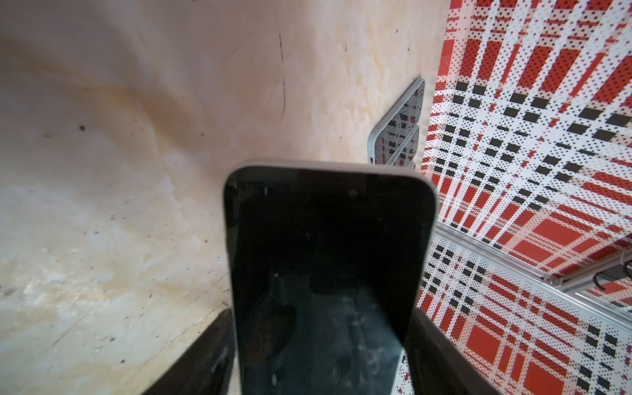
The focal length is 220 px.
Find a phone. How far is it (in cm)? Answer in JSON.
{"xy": [306, 344], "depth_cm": 8.9}
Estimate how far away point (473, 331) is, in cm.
65.5
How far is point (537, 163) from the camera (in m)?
0.469
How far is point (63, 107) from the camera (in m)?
0.083
